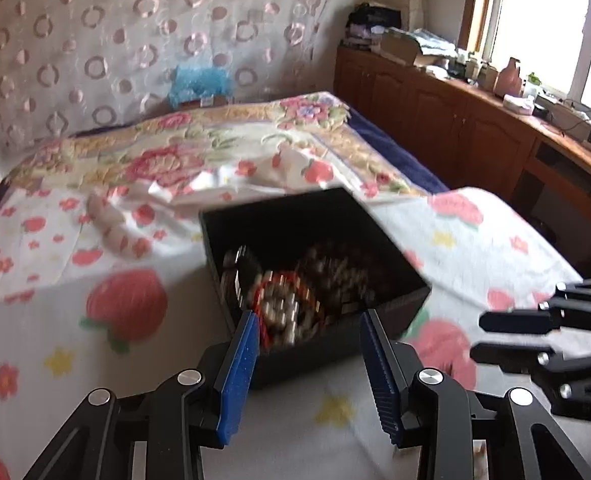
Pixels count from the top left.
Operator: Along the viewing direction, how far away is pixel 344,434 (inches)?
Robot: ~6.5 in.
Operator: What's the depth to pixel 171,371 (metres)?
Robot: ~0.189 m.
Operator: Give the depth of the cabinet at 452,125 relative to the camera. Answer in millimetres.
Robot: ~1308 mm.
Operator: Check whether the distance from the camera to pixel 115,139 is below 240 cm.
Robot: Yes.
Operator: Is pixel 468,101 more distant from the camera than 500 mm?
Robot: Yes.
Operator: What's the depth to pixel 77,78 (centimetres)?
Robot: ~129.9 cm.
